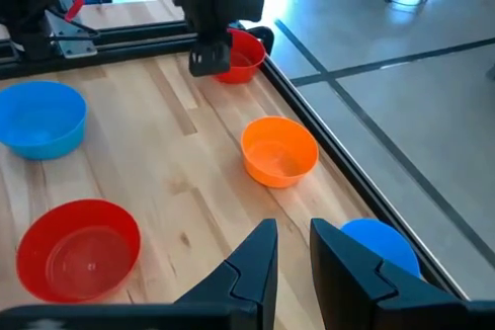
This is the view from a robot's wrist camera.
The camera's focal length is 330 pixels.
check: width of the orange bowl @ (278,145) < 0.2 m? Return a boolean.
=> true
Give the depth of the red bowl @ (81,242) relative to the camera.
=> about 0.394 m
